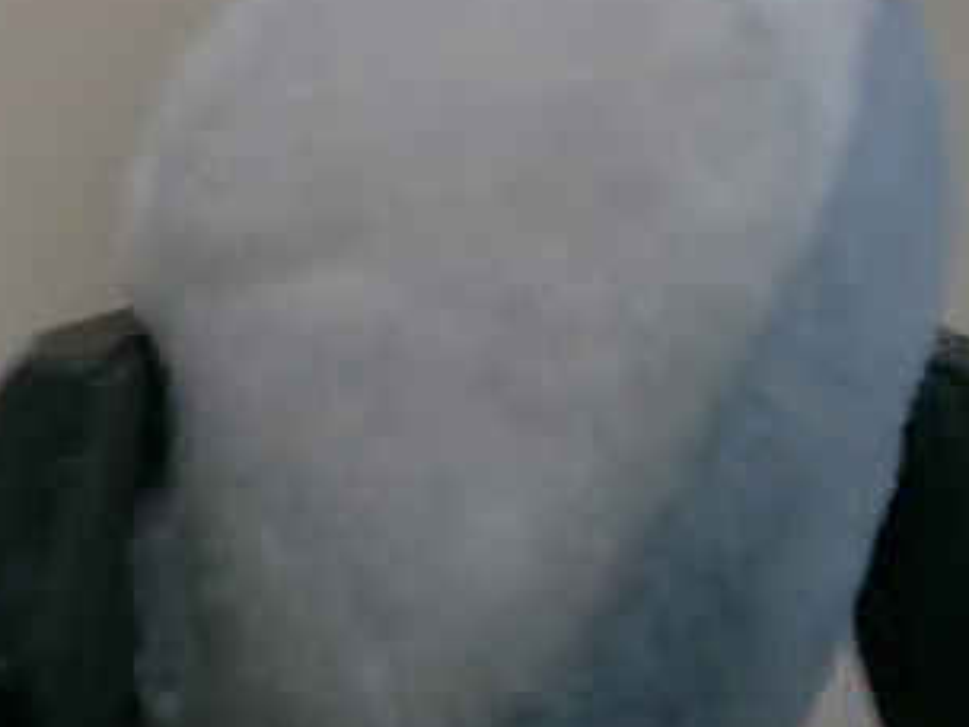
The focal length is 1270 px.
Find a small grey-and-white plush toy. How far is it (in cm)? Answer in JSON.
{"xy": [533, 250], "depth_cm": 7.6}
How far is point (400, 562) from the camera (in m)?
0.07
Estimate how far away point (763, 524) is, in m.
0.07
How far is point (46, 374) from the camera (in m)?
0.08
